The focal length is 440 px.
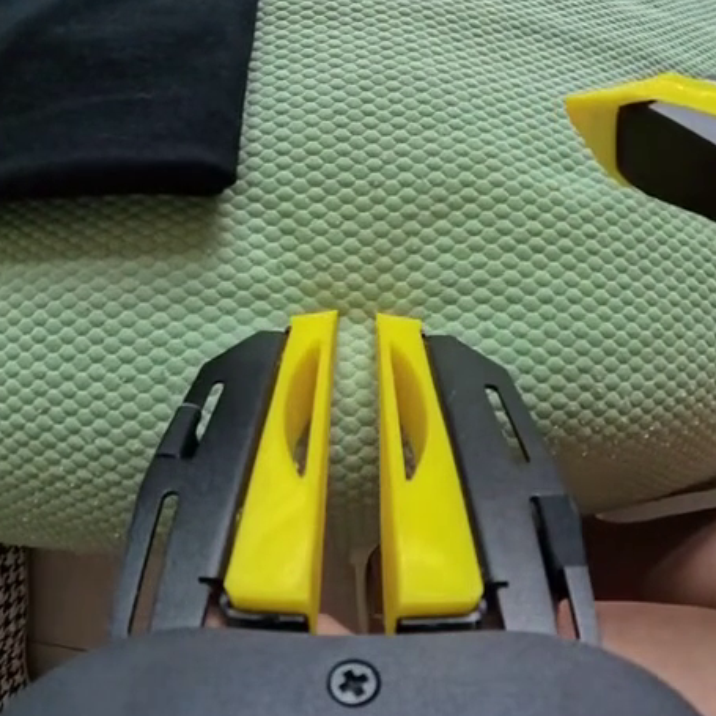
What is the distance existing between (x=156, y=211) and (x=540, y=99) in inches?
7.74

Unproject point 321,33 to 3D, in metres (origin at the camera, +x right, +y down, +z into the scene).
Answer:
(-0.019, -0.167, 0.192)

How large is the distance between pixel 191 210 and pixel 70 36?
110mm

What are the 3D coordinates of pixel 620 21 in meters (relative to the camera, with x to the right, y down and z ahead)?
(0.179, -0.229, 0.216)

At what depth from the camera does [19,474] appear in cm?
15.9

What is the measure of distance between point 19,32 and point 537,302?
0.903 feet

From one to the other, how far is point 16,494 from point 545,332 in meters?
0.246

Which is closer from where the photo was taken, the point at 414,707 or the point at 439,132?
the point at 414,707

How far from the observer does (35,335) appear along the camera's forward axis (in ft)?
0.517

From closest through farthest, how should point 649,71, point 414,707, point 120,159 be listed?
point 414,707 → point 120,159 → point 649,71

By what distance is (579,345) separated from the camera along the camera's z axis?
0.174m

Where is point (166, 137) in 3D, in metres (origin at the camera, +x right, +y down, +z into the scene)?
(-0.079, -0.089, 0.158)

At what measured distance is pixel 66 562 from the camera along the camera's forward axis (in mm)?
561

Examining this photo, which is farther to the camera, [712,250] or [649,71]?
[649,71]

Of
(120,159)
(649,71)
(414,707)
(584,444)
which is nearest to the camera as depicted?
(414,707)

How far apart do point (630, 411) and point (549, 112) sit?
153 millimetres

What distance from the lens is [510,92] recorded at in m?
0.196

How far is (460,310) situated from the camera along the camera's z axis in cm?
17.3

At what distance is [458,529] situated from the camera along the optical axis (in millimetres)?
74

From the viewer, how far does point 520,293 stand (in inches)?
6.90

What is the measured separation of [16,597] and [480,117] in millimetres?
771

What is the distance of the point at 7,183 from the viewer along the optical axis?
147mm
